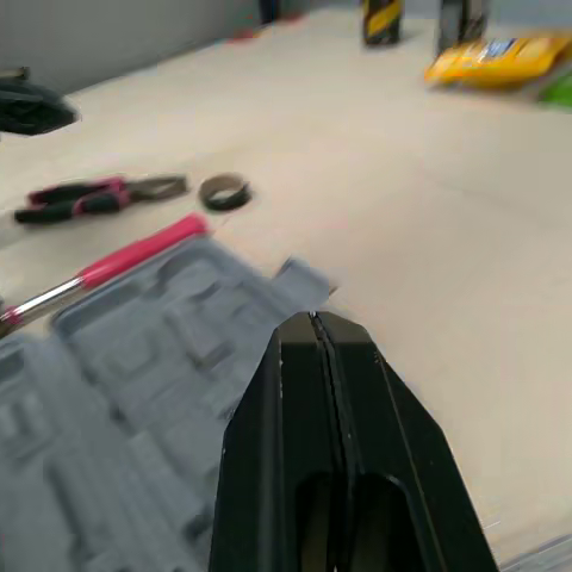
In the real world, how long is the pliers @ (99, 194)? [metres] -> about 0.159 m
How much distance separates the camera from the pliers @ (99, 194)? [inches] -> about 16.3 in
